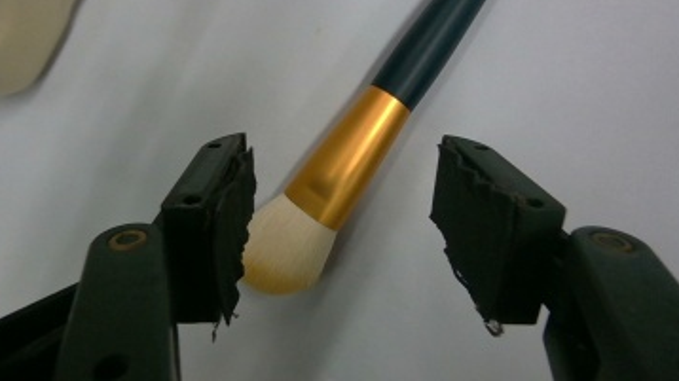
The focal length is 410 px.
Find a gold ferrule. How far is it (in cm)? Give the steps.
Pixel: (329, 184)
Edge pixels: (309, 213), (395, 99)
Span in pixels = sqrt((395 - 309)^2 + (213 - 99)^2) = 143 px
True span ≈ 4.5 cm
Depth = focal length * true span / span in pixels = 410 * 4.5 / 143 = 12.9 cm
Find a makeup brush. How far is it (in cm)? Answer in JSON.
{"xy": [294, 224], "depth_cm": 12.9}
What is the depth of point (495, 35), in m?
0.142
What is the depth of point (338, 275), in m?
0.148
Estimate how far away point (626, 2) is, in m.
0.138
